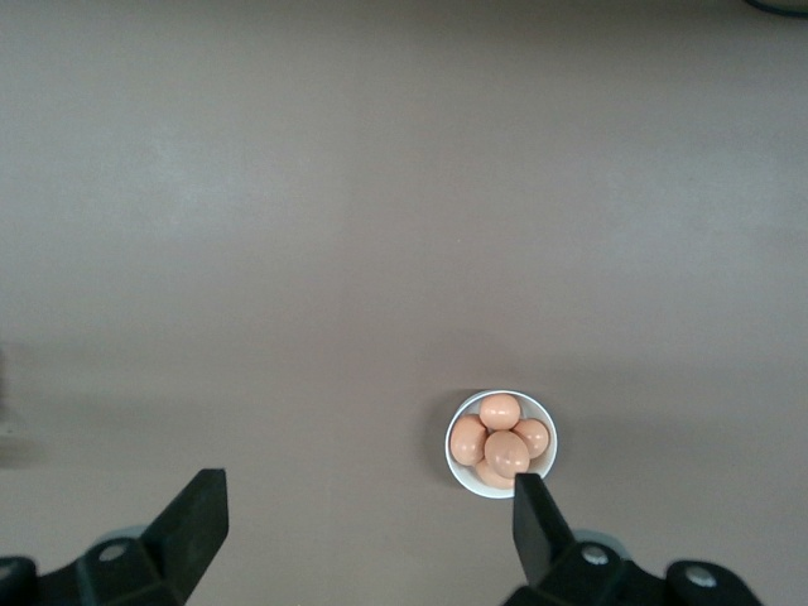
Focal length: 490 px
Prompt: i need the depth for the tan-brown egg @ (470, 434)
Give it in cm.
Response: Around 51.3 cm.

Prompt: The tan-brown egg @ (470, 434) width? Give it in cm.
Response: Around 3.4 cm.

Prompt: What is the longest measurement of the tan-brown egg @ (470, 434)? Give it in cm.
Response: Around 5.1 cm.

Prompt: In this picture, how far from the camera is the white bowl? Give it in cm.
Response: Around 53.1 cm.

